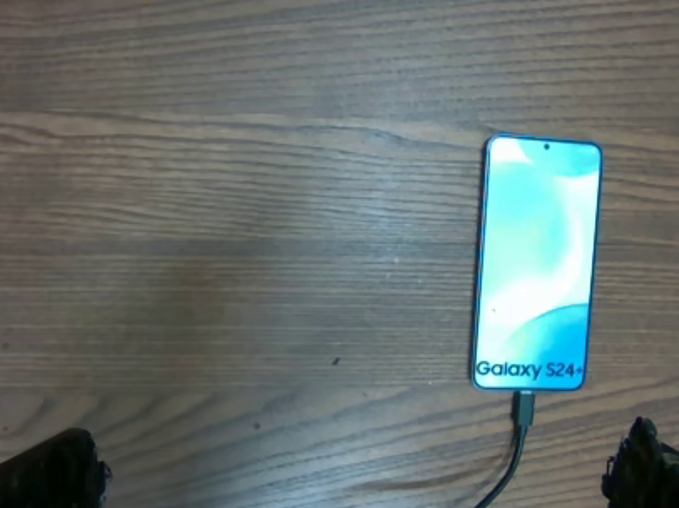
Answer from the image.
Query: The phone near column 541, row 171 right of the gripper? (yes/no)
Result: Yes
Query: how far ahead of the gripper tips is the phone near column 541, row 171 along its axis
Give it in centimetres.
Result: 25.6 centimeters
